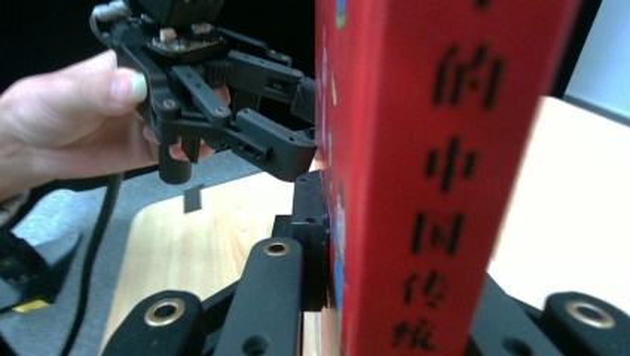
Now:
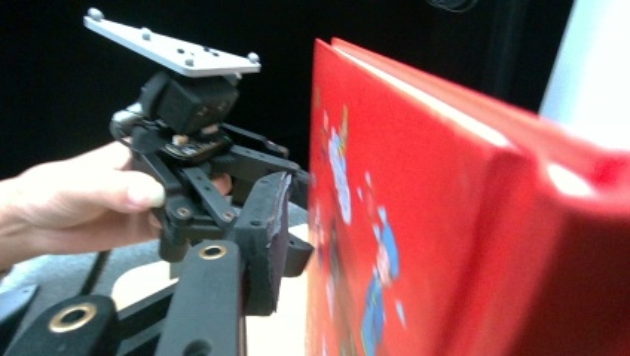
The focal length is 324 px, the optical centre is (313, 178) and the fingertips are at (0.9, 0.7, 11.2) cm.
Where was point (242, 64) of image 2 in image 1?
out of view
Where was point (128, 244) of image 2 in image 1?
[131, 166]
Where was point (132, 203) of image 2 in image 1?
[115, 101]
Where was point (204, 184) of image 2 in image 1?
[195, 82]
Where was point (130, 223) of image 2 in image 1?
[131, 142]
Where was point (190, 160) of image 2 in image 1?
[180, 58]
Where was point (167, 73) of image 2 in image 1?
out of view
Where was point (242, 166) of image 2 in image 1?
[241, 73]
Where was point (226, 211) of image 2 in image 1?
[219, 107]
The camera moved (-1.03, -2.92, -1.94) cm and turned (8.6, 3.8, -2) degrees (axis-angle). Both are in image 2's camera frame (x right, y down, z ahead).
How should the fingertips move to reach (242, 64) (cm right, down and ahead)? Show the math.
Same point in image 1: out of view, so can't triangulate
Estimated depth ≈ 19.4 cm
Right of the camera = (x - centre x) · depth / focal length = (242 - 313) · 19.4 / 324 = -4.3 cm
Down from the camera = (y - centre y) · depth / focal length = (64 - 178) · 19.4 / 324 = -6.8 cm
From the fingertips = (right, down, depth) - fingertips = (-4.3, -6.8, 19.4) - (0.9, 0.7, 11.2) = (-5.2, -7.5, 8.2) cm
Would the fingertips close on that exact spot? no
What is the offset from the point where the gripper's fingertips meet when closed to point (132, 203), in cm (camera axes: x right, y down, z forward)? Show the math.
Same point in image 1: (115, 101)
Lens distortion: small
With the camera's turn undone = (115, 101) rotated by (-8.6, -3.8, 2) degrees = (92, 141)
Disparity in y = 141 - 203 = -62 px
Pixels from centre = 141 - 178 = -37 px
Depth = (focal length · move down - pixels from centre · move ahead) / disparity = (324 · (-2.92) - (-37) · (-1.94)) / (-62) = (-946.08 - 71.78) / (-62) = -1017.86 / (-62) = 16.4 cm
Right of the camera = (x - centre x) · depth / focal length = (132 - 313) · 16.4 / 324 = -9.2 cm
Down from the camera = (y - centre y) · depth / focal length = (203 - 178) · 16.4 / 324 = 1.3 cm
From the fingertips = (right, down, depth) - fingertips = (-9.2, 1.3, 16.4) - (0.9, 0.7, 11.2) = (-10.1, 0.6, 5.2) cm
Would the fingertips close on that exact spot? no
